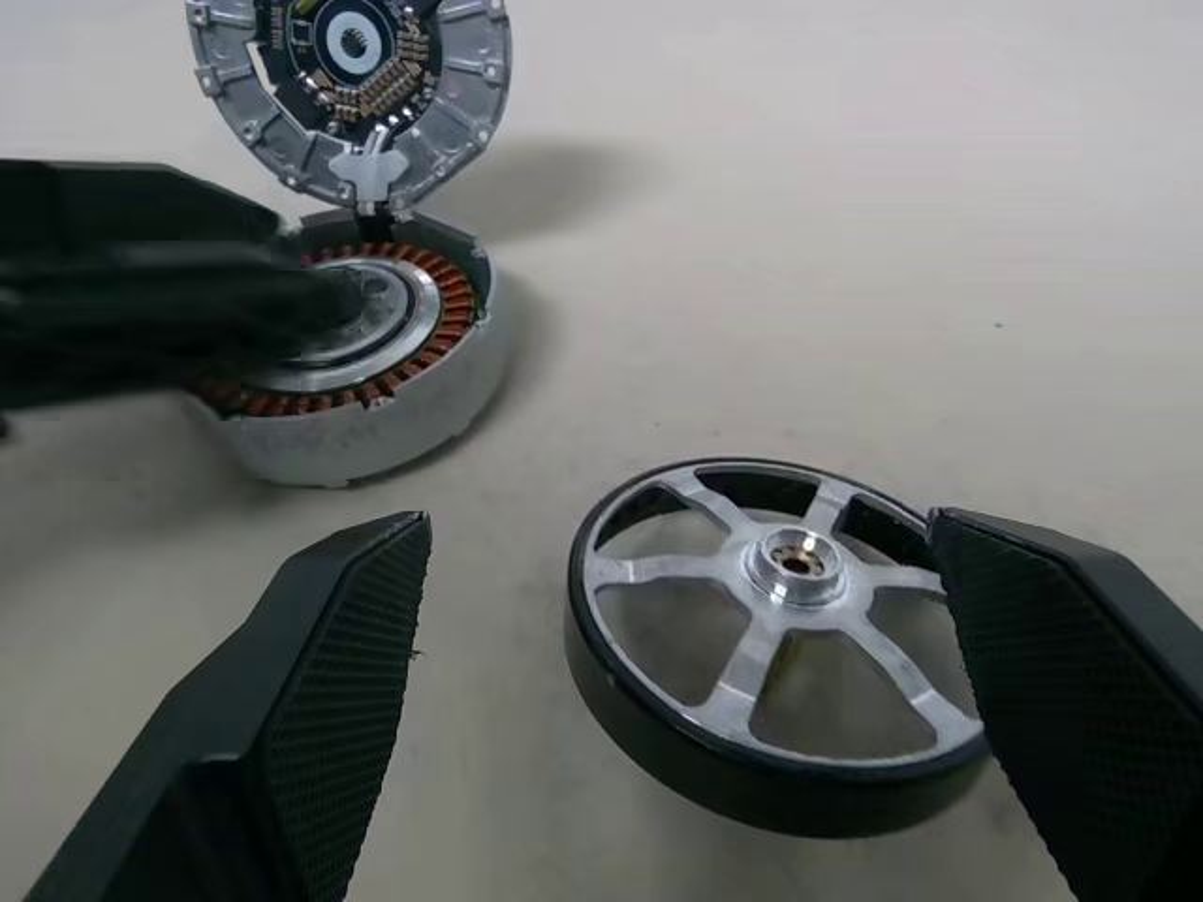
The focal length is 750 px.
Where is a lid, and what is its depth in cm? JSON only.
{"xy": [365, 102], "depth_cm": 22.2}
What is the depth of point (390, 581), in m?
0.087
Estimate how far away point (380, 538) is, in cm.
8.7
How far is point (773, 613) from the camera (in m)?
0.129
